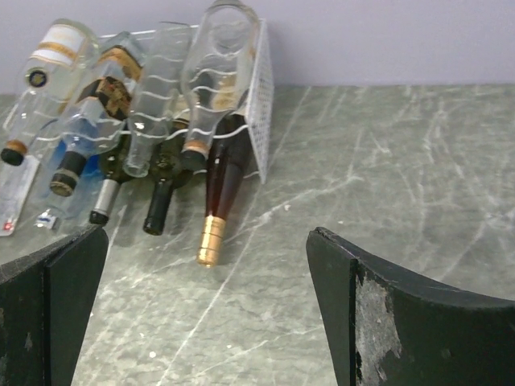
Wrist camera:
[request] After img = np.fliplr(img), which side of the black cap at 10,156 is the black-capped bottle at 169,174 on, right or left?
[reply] left
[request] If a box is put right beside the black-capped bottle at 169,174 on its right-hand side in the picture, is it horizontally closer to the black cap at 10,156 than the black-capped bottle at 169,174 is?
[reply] no
